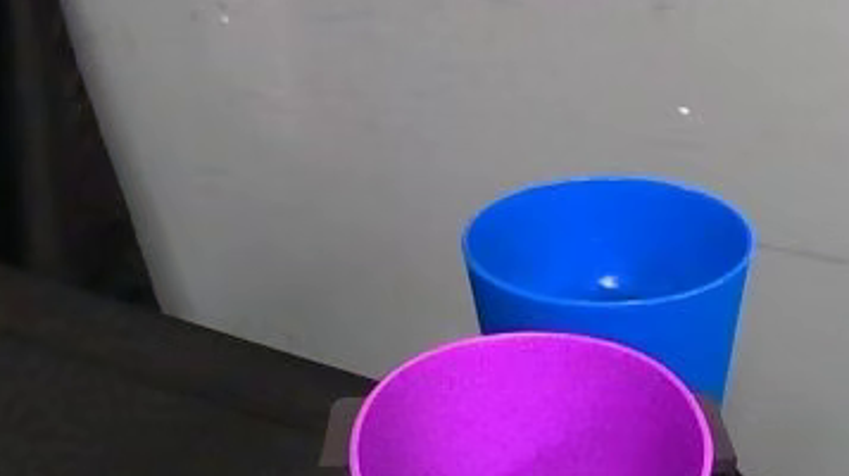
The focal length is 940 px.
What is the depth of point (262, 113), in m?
0.833
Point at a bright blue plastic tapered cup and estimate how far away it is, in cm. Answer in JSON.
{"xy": [609, 267], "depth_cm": 23.9}
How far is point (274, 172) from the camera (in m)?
0.857
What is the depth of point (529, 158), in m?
0.698
